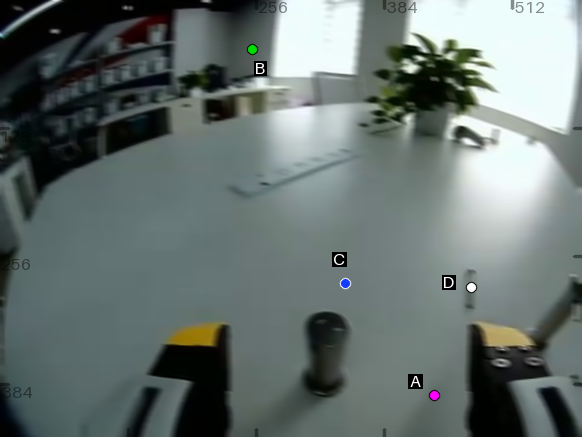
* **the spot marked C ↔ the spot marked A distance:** 4.7 inches
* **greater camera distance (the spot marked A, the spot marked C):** the spot marked C
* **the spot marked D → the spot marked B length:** 201.4 inches
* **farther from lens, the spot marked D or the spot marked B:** the spot marked B
